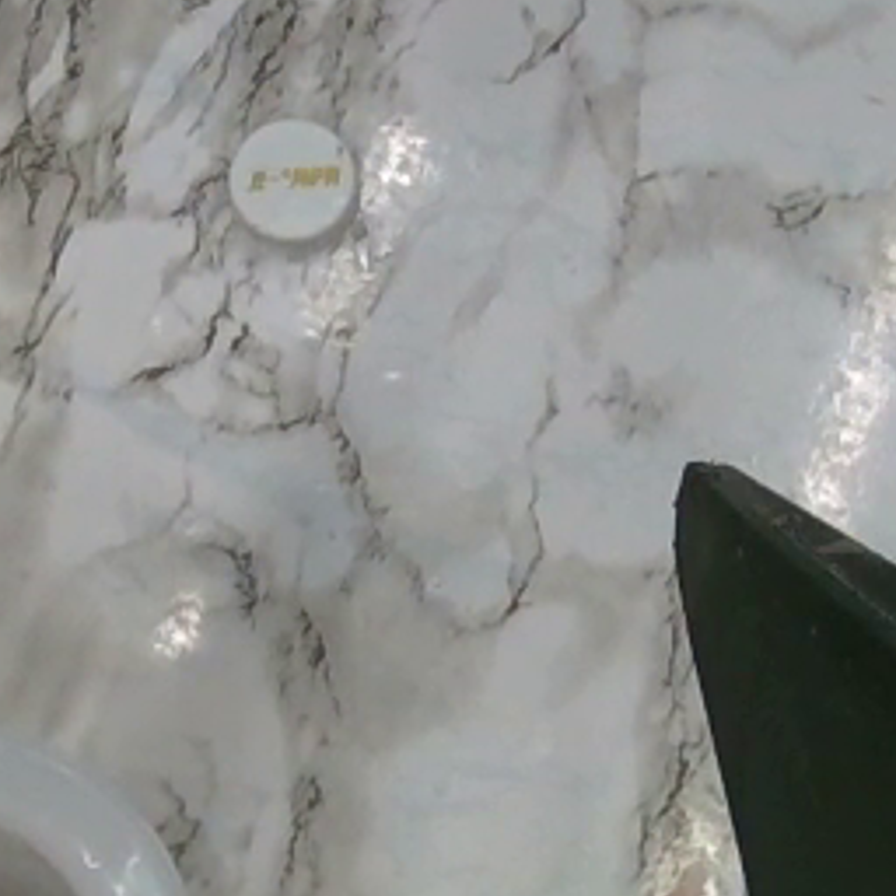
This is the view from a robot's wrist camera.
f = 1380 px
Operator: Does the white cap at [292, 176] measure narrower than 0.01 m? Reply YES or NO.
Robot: NO
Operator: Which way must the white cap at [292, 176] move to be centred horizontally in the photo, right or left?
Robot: right
